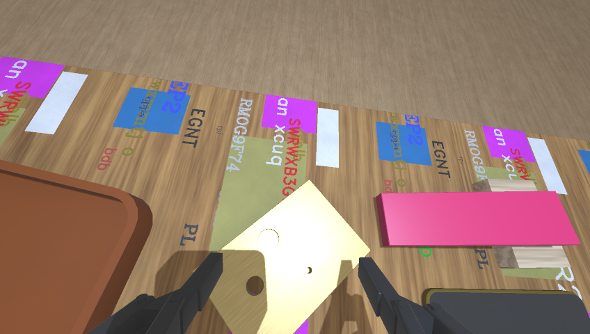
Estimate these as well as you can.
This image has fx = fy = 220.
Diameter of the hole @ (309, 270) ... 0.5 cm
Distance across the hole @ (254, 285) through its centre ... 1.3 cm
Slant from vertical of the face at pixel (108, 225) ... 90°
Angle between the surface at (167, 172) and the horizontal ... 0°
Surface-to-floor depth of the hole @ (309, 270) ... 0.9 cm
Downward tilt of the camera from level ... 67°
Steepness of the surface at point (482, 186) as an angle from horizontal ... 90°
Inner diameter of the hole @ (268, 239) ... 1.7 cm
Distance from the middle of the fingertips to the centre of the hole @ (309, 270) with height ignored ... 1.8 cm
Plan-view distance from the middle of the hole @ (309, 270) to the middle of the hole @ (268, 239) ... 3.9 cm
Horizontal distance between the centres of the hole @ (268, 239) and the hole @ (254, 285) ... 3.3 cm
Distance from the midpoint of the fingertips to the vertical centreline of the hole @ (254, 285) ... 2.8 cm
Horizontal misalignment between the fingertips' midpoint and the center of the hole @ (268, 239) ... 2.3 cm
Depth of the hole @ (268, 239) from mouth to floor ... 0.4 cm
